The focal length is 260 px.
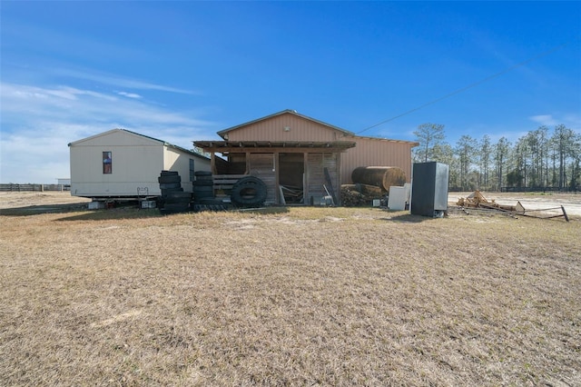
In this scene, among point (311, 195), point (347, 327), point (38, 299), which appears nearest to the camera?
point (347, 327)

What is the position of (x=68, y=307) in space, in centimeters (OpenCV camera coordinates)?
(-223, 114, 259)

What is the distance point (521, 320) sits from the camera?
8.12ft

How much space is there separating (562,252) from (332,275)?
441 cm

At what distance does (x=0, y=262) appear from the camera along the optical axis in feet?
13.2

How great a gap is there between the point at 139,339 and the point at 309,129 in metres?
13.8

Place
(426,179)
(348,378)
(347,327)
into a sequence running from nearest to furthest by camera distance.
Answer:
(348,378) → (347,327) → (426,179)

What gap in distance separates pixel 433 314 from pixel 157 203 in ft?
39.7

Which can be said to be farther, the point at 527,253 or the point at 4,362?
the point at 527,253

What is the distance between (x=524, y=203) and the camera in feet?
51.2

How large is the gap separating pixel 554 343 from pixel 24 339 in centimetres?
437

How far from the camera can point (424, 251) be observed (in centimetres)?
453

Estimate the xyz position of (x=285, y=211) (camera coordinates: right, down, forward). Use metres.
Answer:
(-0.19, 0.66, 9.65)

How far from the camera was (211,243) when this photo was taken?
512 centimetres

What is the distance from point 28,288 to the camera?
3.03m

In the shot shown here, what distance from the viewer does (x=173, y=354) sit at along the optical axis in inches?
76.7

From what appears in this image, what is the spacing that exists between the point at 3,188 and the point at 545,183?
89.0 metres

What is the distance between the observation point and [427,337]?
220 centimetres

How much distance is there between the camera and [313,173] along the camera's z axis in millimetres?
13156

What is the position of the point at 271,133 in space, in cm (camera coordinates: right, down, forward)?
(-105, -340, 1453)

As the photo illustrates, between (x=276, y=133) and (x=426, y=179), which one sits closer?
(x=426, y=179)

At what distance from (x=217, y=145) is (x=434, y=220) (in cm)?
899

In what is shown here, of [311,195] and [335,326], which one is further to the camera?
[311,195]
